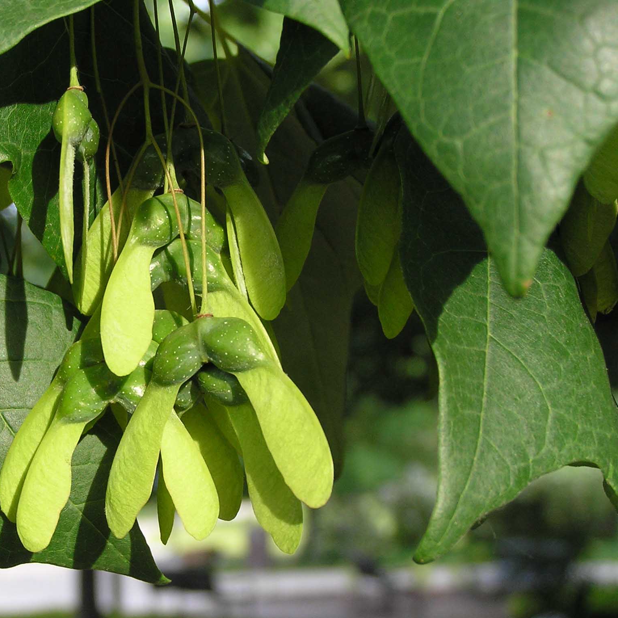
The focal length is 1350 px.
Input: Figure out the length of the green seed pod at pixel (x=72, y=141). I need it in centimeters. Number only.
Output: 3.1
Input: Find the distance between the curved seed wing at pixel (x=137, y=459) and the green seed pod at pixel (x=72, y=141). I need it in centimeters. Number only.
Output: 5.3
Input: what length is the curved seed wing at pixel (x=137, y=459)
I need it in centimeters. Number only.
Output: 2.5
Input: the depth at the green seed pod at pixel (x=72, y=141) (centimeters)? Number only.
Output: 22.0
